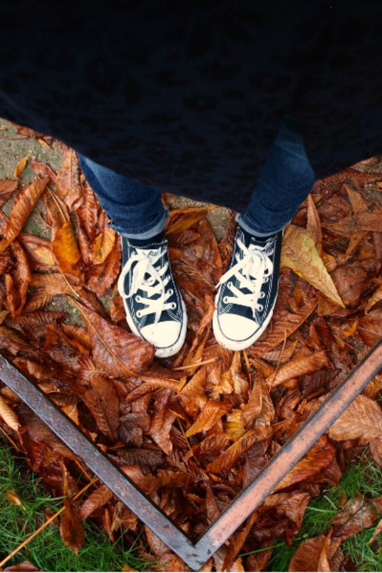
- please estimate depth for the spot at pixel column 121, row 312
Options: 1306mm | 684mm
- 1306mm
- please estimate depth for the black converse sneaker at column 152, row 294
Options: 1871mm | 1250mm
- 1250mm
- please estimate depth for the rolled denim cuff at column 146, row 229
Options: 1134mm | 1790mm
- 1134mm
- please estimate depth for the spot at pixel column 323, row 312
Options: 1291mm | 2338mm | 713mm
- 1291mm
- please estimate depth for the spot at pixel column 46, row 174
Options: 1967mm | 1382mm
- 1382mm
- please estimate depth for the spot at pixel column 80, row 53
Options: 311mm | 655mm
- 655mm
